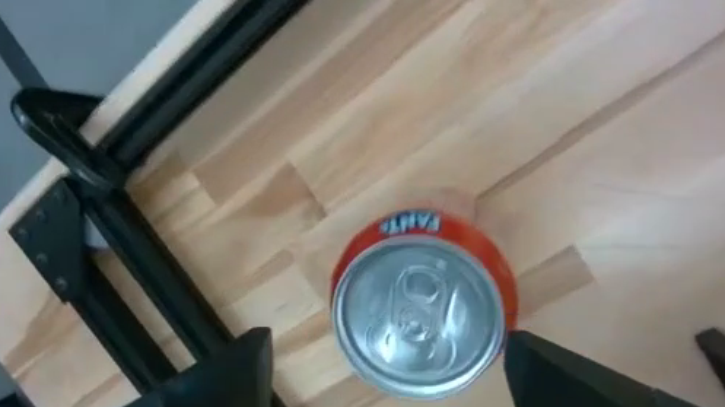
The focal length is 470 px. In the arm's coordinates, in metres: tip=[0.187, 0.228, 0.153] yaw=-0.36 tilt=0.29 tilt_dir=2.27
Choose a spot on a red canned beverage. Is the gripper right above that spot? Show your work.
Red canned beverage: pixel (423, 307)
Where the gripper would land: (425, 277)
Error right in the image ≈ 0.000 m
Error up in the image ≈ -0.012 m
Image right, in the arm's axes = (cos(yaw), sin(yaw)) = (cos(-0.36), sin(-0.36)) = (0.936, -0.352)
Image up, in the arm's axes = (-sin(yaw), cos(yaw)) = (0.352, 0.936)
Move = error right × image right + error up × image up = 0.000 × (0.936, -0.352) + (-0.012) × (0.352, 0.936) = (-0.004, -0.011) m
New position = tip + move = (0.187, 0.228) + (-0.004, -0.011) = (0.183, 0.217) m
Length of the move = √((-0.004)² + (-0.011)²) = 0.012 m
Lined up (within 0.02 m)? 0.012 < 0.02, so yes
